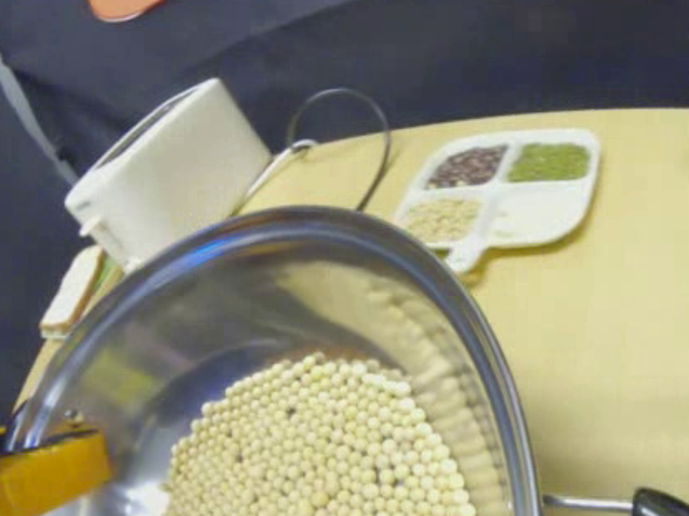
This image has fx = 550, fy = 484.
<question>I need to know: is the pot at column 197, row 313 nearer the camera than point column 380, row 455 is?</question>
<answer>No</answer>
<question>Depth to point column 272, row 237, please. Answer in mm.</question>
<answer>~219mm</answer>
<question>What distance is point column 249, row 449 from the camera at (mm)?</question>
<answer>~224mm</answer>
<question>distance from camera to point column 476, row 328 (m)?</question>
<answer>~0.133m</answer>
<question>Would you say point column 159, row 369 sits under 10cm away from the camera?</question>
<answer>No</answer>
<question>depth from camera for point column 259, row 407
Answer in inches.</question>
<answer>~9.3in</answer>
